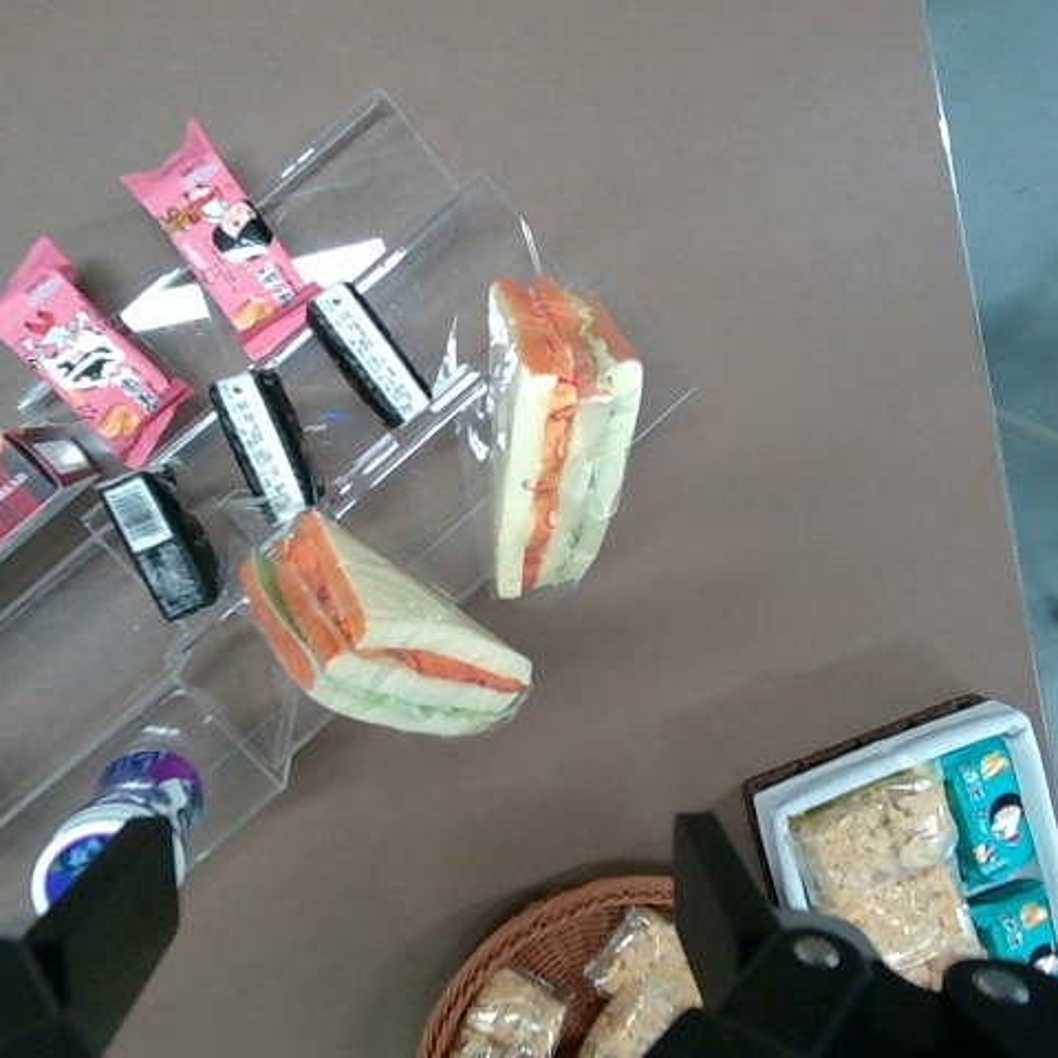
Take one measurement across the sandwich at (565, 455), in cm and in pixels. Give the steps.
Actual span ≈ 14.0 cm
Edge pixels: (565, 289), (565, 583)
Span in the image = 583 - 289 = 294 px
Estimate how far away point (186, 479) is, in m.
0.51
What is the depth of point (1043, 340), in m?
1.46
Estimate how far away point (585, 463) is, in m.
0.35
